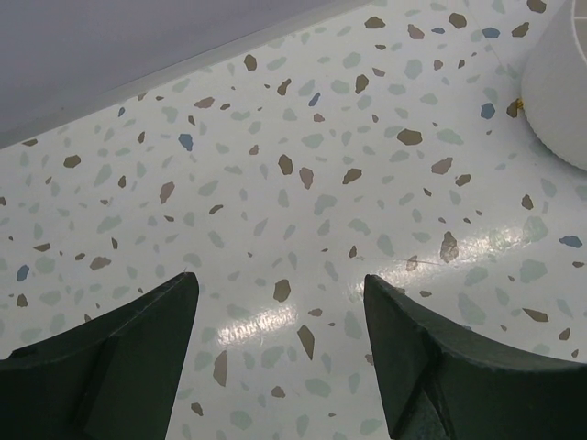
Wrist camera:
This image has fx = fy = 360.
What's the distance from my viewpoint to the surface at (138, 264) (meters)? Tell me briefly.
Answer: The camera is separated from the surface at (138, 264) by 0.323 m.
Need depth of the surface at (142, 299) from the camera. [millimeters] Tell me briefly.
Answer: From the viewpoint of this photo, the surface at (142, 299) is 109 mm away.
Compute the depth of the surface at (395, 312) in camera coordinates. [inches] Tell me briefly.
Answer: The surface at (395, 312) has a depth from the camera of 4.0 in.
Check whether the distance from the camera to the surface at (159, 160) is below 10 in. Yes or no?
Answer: no
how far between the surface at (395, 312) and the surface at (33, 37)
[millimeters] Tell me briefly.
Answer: A string stretched from the surface at (395, 312) to the surface at (33, 37) would measure 404 mm.
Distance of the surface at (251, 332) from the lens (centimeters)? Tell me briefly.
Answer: From the lens, the surface at (251, 332) is about 29.4 cm away.
